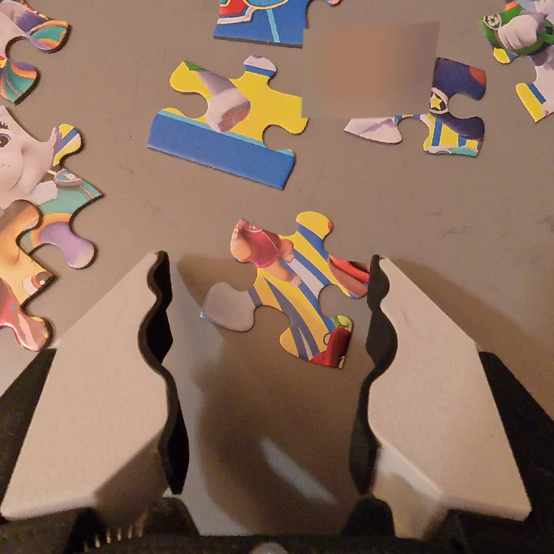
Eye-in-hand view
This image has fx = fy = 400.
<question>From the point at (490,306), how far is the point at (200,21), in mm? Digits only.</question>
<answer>177</answer>
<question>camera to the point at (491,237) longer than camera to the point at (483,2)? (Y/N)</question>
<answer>N</answer>
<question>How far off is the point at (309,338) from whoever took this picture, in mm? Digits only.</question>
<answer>153</answer>
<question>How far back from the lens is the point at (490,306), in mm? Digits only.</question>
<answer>160</answer>
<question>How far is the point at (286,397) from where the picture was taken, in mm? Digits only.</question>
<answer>148</answer>
